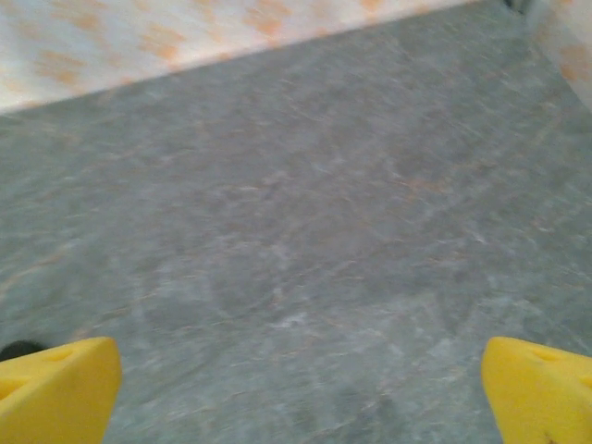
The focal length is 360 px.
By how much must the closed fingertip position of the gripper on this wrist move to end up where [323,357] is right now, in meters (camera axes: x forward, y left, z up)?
(0.210, -0.019, -0.081)

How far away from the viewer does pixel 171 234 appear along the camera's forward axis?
14.90 inches

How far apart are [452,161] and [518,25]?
235mm

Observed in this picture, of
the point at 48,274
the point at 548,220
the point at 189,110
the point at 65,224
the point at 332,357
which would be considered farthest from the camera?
the point at 189,110

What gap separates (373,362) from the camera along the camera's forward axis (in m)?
0.297

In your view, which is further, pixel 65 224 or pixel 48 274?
pixel 65 224

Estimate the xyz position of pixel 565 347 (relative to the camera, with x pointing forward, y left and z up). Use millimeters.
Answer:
(284, -211, -102)

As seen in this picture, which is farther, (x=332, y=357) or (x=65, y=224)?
(x=65, y=224)

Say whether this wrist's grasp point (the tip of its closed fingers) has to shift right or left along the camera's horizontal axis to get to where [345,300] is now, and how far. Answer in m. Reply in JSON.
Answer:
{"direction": "right", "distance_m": 0.040}

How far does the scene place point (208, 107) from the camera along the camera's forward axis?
0.459 metres

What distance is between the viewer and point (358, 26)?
49.5 centimetres

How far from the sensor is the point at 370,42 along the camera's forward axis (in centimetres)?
47.7

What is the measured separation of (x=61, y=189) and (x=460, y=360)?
0.461m

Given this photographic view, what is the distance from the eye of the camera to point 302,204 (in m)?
0.375

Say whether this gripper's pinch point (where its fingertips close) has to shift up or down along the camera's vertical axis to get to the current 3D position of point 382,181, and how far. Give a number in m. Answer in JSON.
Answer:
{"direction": "up", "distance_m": 0.074}

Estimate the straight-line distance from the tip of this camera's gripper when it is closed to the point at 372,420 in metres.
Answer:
0.228

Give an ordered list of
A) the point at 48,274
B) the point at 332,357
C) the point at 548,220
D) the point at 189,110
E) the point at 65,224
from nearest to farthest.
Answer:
the point at 332,357 < the point at 548,220 < the point at 48,274 < the point at 65,224 < the point at 189,110

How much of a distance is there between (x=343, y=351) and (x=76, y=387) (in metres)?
0.254

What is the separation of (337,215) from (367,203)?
33 mm

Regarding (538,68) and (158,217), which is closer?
(158,217)

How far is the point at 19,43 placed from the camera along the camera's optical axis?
0.444 metres

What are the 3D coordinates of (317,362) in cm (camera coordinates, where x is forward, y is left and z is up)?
(30.3, -1.5, -12.0)

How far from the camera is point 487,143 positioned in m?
0.380

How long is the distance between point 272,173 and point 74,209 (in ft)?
0.760

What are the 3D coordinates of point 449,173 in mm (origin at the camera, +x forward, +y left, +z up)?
(370, -153, 47)

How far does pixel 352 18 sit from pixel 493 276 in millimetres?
386

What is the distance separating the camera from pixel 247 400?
0.971ft
